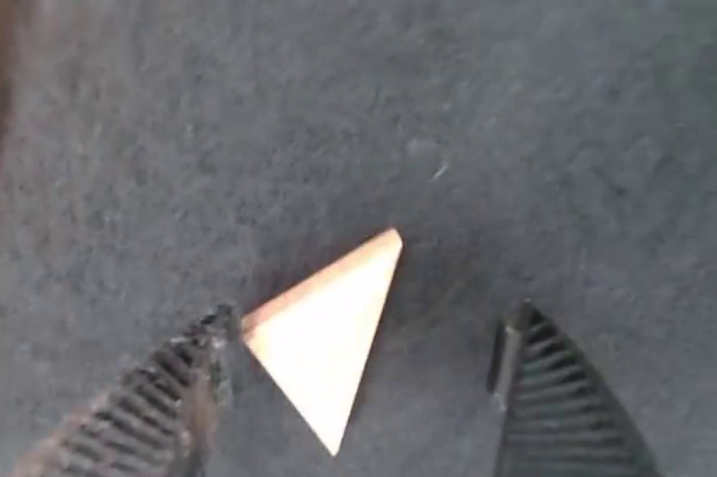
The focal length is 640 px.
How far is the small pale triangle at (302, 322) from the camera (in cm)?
12.2
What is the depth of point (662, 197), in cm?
11.8
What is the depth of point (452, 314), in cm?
12.7
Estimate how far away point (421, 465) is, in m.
0.142
